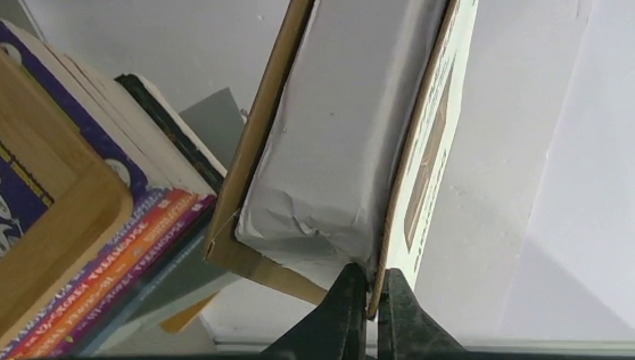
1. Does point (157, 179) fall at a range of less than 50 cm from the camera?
Yes.
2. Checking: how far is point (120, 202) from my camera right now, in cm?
25.7
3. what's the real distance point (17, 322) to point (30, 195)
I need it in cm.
6.6
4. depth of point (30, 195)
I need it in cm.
27.7
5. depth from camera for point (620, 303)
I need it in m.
0.811
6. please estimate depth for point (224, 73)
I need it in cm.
60.2
